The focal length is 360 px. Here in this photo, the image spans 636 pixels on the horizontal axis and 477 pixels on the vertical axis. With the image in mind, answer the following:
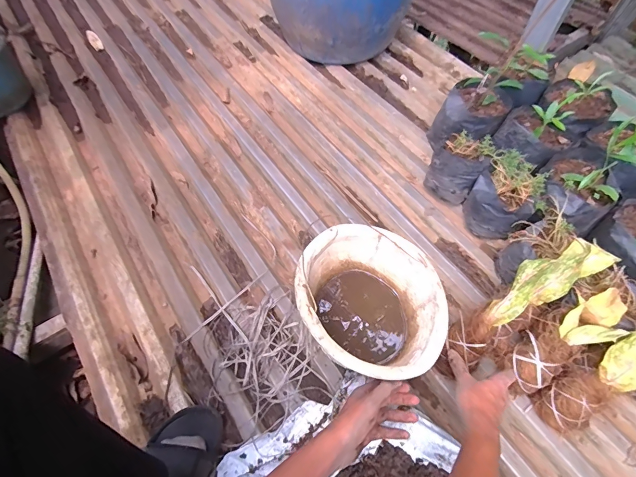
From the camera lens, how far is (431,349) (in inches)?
20.55

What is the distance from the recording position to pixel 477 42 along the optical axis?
1.22 m

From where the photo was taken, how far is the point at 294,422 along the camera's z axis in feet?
1.94

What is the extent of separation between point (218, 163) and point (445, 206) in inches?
23.53

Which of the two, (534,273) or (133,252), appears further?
(133,252)

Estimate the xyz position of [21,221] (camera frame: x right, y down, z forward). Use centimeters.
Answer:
(-75.4, -4.2, 90.7)

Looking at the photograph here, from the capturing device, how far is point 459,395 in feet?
1.69

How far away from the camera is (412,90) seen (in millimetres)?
1136

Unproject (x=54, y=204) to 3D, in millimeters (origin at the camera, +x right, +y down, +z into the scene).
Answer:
(-633, -81, 856)

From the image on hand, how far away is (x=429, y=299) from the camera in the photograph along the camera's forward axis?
572mm

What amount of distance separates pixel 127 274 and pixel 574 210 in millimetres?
932

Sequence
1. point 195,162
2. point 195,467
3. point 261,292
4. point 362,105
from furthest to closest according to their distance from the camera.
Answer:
1. point 362,105
2. point 195,162
3. point 261,292
4. point 195,467

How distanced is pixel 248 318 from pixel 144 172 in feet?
1.66

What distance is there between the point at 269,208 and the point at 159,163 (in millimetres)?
345

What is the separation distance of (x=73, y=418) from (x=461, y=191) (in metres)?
0.79

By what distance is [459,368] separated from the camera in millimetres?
551

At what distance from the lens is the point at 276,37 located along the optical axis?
1278 millimetres

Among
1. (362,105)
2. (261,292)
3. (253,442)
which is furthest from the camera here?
(362,105)

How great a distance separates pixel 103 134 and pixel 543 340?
116.6 centimetres

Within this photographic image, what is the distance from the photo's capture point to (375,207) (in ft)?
2.82

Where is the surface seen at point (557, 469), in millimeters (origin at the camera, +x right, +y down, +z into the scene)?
(392, 378, 584)

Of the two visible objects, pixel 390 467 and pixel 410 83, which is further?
pixel 410 83

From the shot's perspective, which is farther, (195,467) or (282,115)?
(282,115)
